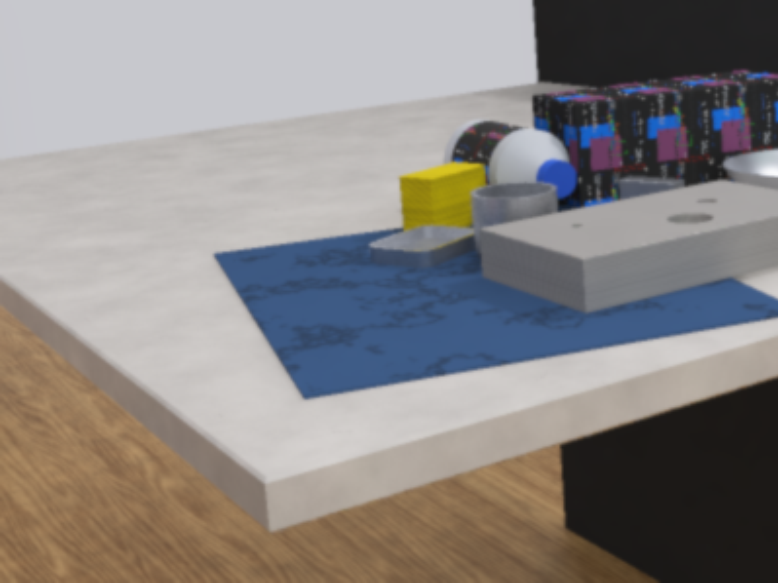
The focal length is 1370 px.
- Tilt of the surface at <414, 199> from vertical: 0 degrees
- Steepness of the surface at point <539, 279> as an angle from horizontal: 90 degrees
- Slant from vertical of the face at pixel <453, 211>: 0 degrees
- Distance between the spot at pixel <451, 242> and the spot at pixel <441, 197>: 87 mm
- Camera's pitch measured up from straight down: 75 degrees
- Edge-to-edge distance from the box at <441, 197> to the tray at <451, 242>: 10 mm
